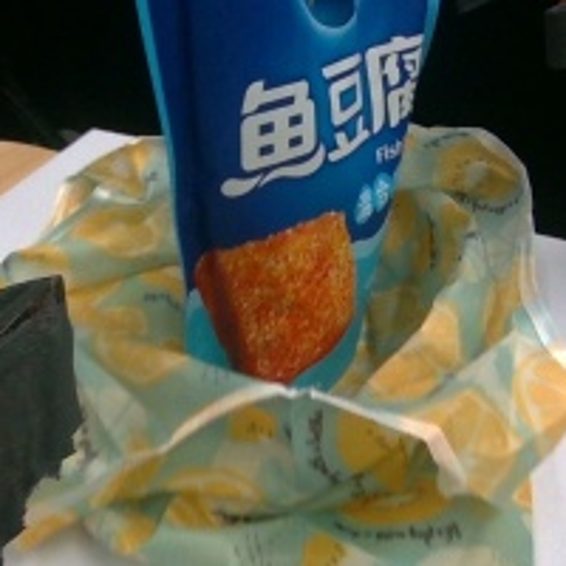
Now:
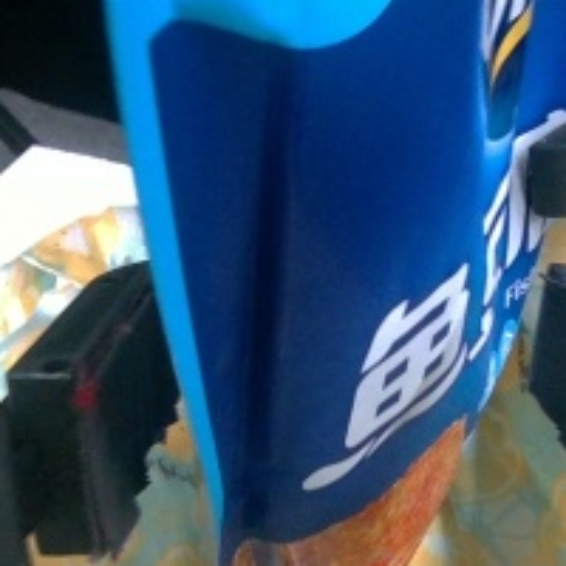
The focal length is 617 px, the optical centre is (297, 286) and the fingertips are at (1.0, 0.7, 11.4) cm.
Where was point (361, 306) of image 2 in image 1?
[235, 66]
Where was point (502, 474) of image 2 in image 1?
[410, 321]
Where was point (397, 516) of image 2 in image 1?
[298, 267]
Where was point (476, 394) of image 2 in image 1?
[350, 201]
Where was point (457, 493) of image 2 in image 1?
[377, 331]
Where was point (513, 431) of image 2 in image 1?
[423, 301]
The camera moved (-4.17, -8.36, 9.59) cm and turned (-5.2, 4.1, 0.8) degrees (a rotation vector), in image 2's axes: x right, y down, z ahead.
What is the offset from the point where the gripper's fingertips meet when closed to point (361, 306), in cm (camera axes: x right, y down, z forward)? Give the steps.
Match in image 1: (235, 66)
Lens distortion: small
With the camera's turn undone = (235, 66) rotated by (5.2, -4.1, -0.8) degrees = (183, -1)
Disparity in y = -1 - 306 = -307 px
Pixels from centre = -1 - 286 = -287 px
Depth = (focal length × move down - pixels from centre × move ahead) / disparity = (617 × (-8.36) - (-287) × 9.59) / (-307) = (-5158.12 - (-2752.33)) / (-307) = -2405.79 / (-307) = 7.8 cm
Right of the camera = (x - centre x) × depth / focal length = (361 - 297) × 7.8 / 617 = 0.8 cm
Down from the camera = (y - centre y) × depth / focal length = (306 - 286) × 7.8 / 617 = 0.3 cm
From the fingertips = (right, down, depth) - fingertips = (0.8, 0.3, 7.8) - (1.0, 0.7, 11.4) = (-0.2, -0.4, -3.6) cm
Between the fingers? maybe
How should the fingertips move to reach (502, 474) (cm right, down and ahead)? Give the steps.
Match in image 1: (410, 321)
Lens distortion: small
With the camera's turn undone = (410, 321) rotated by (5.2, -4.1, -0.8) degrees = (365, 264)
Disparity in y = 264 - 474 = -210 px
Pixels from centre = 264 - 286 = -22 px
Depth = (focal length × move down - pixels from centre × move ahead) / disparity = (617 × (-8.36) - (-22) × 9.59) / (-210) = (-5158.12 - (-210.98)) / (-210) = -4947.14 / (-210) = 23.6 cm
Right of the camera = (x - centre x) × depth / focal length = (502 - 297) × 23.6 / 617 = 7.8 cm
Down from the camera = (y - centre y) × depth / focal length = (474 - 286) × 23.6 / 617 = 7.2 cm
From the fingertips = (right, down, depth) - fingertips = (7.8, 7.2, 23.6) - (1.0, 0.7, 11.4) = (6.8, 6.5, 12.2) cm
Between the fingers? no
